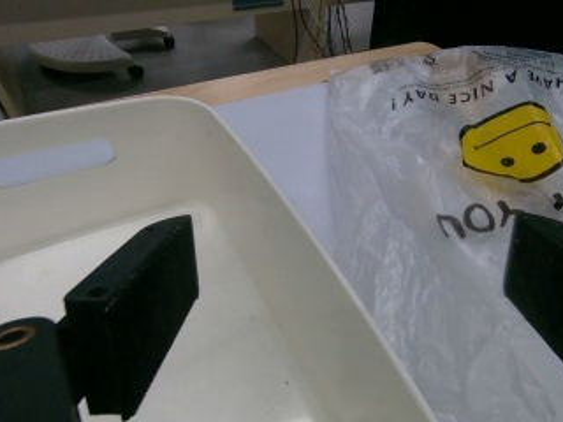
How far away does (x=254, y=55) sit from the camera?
6.176ft

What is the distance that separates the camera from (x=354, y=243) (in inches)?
11.60

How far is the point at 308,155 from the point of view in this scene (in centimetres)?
37.1

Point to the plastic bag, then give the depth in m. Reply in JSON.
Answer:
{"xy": [500, 176], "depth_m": 0.338}

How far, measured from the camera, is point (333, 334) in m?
0.173

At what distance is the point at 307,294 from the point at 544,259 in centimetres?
12.3

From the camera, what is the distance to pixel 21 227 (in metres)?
0.268

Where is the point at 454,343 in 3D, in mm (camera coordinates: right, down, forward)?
(111, 85, 236)

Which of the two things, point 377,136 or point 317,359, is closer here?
point 317,359

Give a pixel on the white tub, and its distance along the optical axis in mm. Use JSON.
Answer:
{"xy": [289, 255], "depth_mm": 198}

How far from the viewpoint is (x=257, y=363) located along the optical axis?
0.225m

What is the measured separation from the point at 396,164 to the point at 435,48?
37.3cm

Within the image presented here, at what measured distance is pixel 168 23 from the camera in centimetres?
134.0

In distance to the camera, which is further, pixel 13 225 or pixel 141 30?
pixel 141 30

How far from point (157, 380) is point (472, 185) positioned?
0.303 meters

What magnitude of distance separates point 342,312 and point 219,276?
125mm

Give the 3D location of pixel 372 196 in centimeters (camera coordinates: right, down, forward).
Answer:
(8.0, -1.3, 33.2)

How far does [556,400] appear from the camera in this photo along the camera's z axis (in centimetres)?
21.1

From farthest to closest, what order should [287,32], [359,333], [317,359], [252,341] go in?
[287,32]
[252,341]
[317,359]
[359,333]
